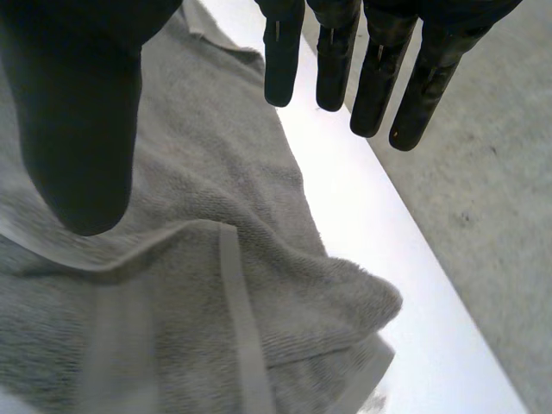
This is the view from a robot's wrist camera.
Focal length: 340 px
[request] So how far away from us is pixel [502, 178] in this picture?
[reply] Roughly 0.53 m from the viewpoint.
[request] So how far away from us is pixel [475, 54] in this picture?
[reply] Roughly 0.56 m from the viewpoint.
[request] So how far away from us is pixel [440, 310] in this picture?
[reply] Roughly 0.52 m from the viewpoint.
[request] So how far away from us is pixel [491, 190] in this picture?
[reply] Roughly 0.54 m from the viewpoint.
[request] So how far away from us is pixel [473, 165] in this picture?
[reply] Roughly 0.56 m from the viewpoint.
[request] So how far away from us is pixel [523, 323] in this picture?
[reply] Roughly 0.51 m from the viewpoint.
